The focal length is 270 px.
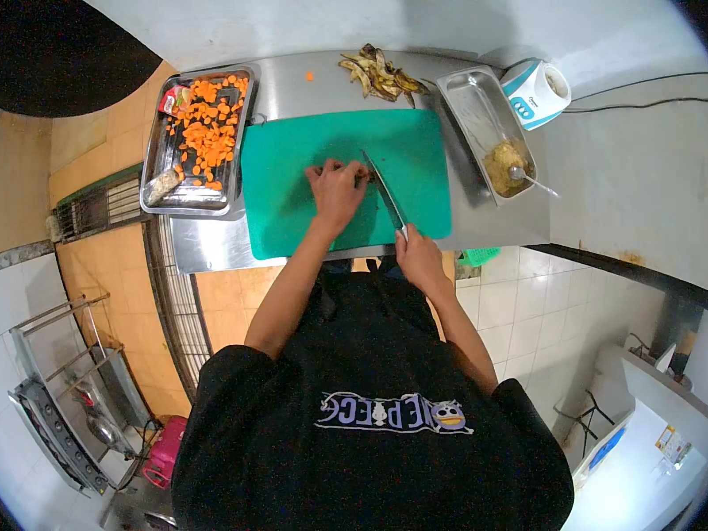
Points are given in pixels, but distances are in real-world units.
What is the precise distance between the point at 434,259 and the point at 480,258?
0.949m

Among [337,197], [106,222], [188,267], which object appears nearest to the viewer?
[337,197]

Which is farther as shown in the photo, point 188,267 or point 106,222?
point 106,222

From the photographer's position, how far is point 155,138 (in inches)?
18.30

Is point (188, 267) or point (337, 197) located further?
point (188, 267)

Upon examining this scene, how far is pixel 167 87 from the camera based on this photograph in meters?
0.436

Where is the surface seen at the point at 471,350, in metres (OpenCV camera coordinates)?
(0.204, 0.148, 0.424)

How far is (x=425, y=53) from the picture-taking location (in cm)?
48.1

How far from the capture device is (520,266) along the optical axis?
147.2 cm

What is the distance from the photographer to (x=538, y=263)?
1.510 meters

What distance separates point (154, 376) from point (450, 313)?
73.20 inches

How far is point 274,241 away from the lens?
1.841ft

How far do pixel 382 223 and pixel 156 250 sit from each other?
1.393 meters

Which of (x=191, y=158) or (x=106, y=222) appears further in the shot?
(x=106, y=222)

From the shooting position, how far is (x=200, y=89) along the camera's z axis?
1.546ft

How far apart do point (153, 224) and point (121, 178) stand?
51.2 centimetres

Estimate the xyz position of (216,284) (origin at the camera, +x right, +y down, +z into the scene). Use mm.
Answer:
(-729, 99, 1306)

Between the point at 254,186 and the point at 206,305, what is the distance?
41.64 inches

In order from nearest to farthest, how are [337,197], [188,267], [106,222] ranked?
[337,197], [188,267], [106,222]

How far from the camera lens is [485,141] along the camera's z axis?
0.560 metres

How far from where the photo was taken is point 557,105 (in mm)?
409

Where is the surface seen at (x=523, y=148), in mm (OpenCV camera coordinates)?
(427, -296, 540)

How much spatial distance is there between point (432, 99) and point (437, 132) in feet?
0.326
